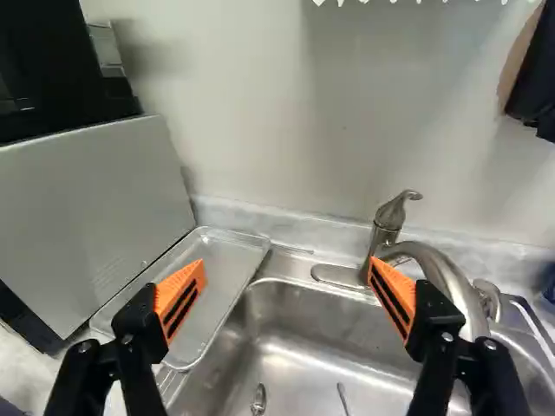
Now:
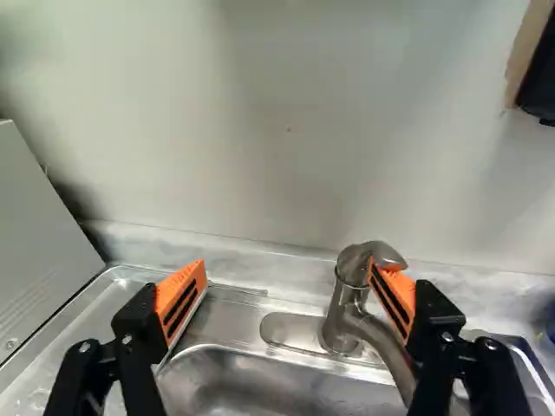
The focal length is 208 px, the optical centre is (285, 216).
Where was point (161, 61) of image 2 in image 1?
[265, 82]
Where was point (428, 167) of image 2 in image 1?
[443, 155]
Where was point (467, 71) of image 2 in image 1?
[469, 91]
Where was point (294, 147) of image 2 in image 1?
[347, 140]
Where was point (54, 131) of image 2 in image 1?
[176, 125]
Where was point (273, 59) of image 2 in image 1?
[340, 82]
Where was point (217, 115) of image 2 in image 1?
[296, 117]
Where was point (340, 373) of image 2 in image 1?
[372, 302]
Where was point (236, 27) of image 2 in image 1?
[318, 63]
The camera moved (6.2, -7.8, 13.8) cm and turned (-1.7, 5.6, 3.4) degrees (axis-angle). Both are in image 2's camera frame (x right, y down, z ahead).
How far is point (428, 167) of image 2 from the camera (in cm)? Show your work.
Same point in image 1: (443, 155)
Lens distortion: small
Corrected for the turn = (443, 155) rotated by (1.7, -5.6, -3.4) degrees = (411, 144)
Disparity in y = 144 - 167 = -23 px
Pixels from centre = 144 - 216 = -72 px
Depth = (focal length * move down - pixels from centre * move ahead) / disparity = (208 * (-7.8) - (-72) * 13.8) / (-23) = (-1622.4 - (-993.6)) / (-23) = -628.8 / (-23) = 27.3 cm
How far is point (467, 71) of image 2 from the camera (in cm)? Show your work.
Same point in image 1: (469, 91)
Lens distortion: too large to triangulate
Estimated depth: about 21.2 cm
